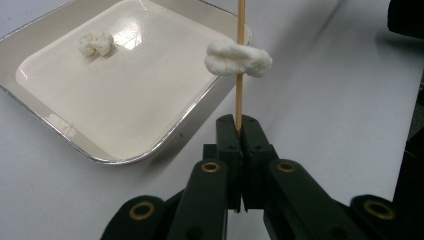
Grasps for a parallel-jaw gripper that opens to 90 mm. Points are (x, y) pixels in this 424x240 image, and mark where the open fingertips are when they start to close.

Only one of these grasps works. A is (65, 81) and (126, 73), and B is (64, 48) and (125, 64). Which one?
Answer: B

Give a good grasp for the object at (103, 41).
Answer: [[68, 61], [128, 39]]

